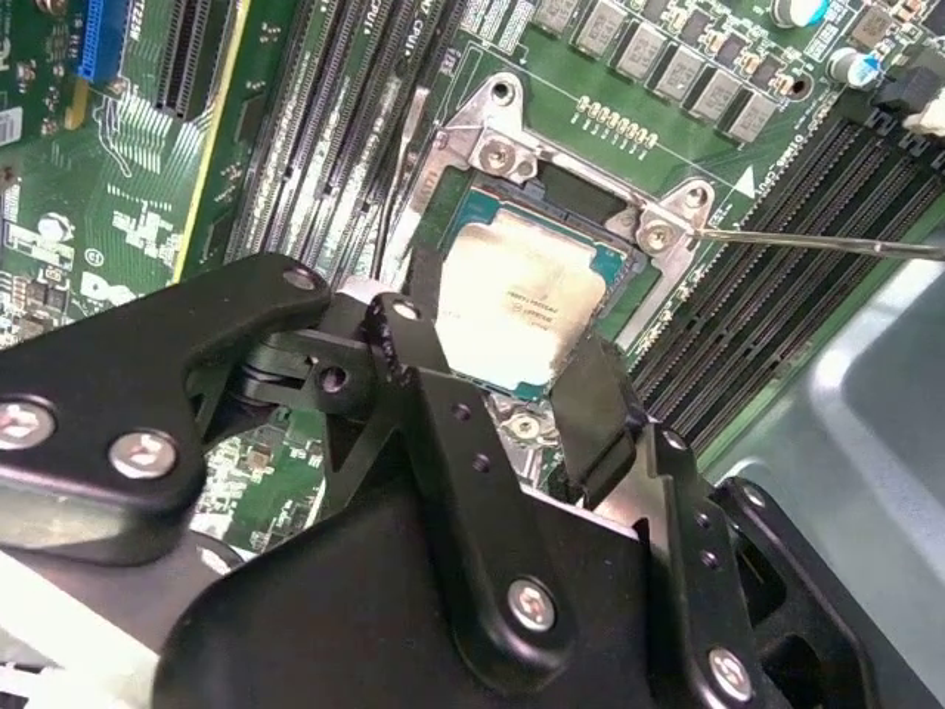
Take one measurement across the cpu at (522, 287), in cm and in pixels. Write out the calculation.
Actual size: about 5.1 cm
Edge pixels: (483, 380), (551, 221)
Size in the image = sqrt((551 - 483)^2 + (380 - 221)^2) = 173 px
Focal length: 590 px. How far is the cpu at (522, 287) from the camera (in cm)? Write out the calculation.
Depth = focal length * actual size / size in the image = 590 * 5.1 / 173 = 17.4 cm
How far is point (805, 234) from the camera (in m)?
0.15
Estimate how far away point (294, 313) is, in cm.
9.6
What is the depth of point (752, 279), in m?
0.16
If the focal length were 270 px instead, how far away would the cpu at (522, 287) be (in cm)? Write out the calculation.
Depth = focal length * actual size / size in the image = 270 * 5.1 / 173 = 8.0 cm
